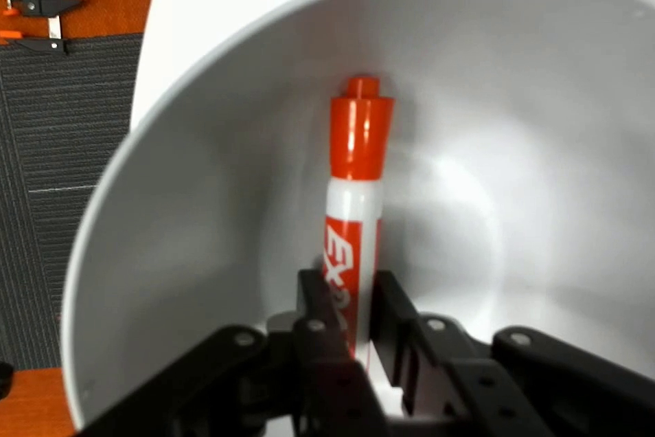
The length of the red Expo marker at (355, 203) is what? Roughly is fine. My estimate is 3 inches.
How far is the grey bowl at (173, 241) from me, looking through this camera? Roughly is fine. Maybe 5 inches.
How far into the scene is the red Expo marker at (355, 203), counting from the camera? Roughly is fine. I'd say 6 inches.
